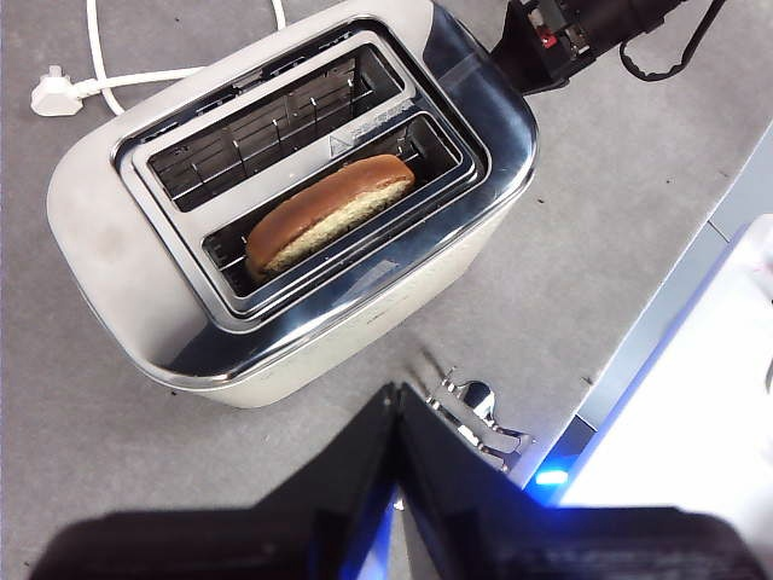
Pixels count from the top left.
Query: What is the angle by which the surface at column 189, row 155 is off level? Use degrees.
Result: 84°.
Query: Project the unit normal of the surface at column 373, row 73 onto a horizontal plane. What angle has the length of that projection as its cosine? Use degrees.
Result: 9°.
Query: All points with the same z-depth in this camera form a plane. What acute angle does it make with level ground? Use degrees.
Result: 16°.
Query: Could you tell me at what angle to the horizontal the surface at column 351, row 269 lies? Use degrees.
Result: 3°.
